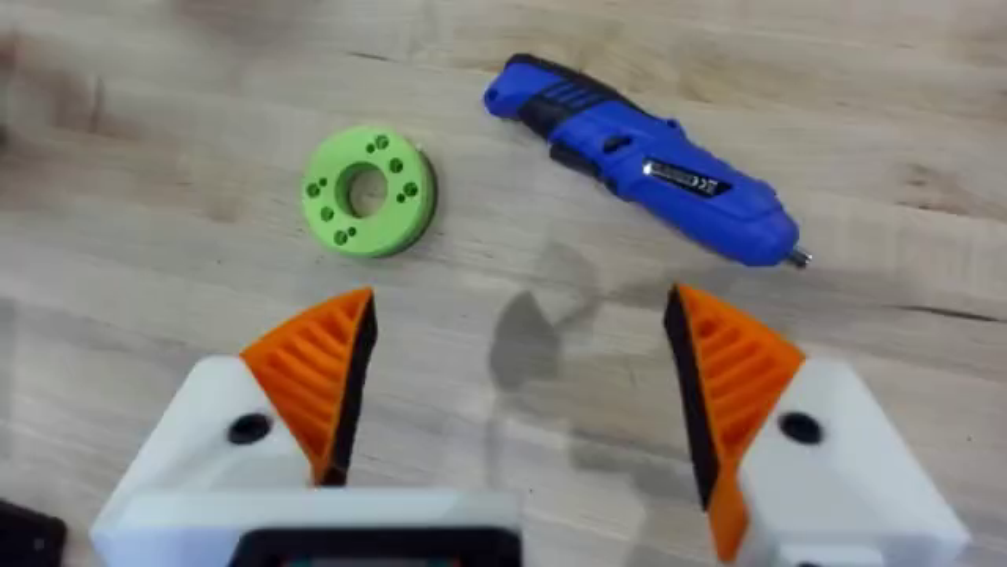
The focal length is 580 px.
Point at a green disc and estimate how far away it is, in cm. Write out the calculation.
Location: (362, 148)
Edge pixels: (301, 191), (435, 191)
Size in pixels = 435 − 301 = 134 px
Real size ≈ 9.2 cm
Distance from the camera = focal length × real size / size in pixels = 580 × 9.2 / 134 = 39.8 cm
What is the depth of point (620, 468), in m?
0.36
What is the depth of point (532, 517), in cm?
37.3
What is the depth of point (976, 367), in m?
0.34
